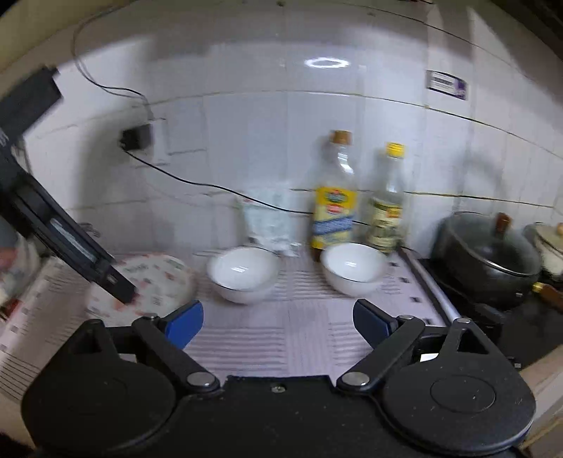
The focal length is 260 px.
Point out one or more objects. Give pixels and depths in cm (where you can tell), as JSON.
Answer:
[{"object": "plate", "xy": [158, 285], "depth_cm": 42.9}, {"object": "cable", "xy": [210, 185]}, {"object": "wall plug", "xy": [135, 137], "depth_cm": 38.3}]

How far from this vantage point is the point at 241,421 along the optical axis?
0.046 meters

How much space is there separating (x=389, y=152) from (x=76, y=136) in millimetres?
635

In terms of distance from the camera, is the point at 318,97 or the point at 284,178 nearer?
the point at 318,97

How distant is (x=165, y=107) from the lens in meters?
0.415

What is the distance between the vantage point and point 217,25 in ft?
1.100

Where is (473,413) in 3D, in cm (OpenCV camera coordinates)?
(4.3, 3.6, 3.7)

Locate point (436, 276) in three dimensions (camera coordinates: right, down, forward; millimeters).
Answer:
(338, 59, 484)

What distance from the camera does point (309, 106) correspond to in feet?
1.397

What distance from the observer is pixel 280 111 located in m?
0.431

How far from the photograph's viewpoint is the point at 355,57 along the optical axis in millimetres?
371

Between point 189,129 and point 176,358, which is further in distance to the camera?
point 189,129

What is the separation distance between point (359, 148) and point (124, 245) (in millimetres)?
561

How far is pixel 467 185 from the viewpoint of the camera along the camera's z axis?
503mm

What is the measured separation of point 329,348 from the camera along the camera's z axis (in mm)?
348

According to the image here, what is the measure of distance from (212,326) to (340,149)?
1.152 feet

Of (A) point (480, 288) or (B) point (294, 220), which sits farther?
(B) point (294, 220)

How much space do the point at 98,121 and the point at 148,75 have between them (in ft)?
0.477
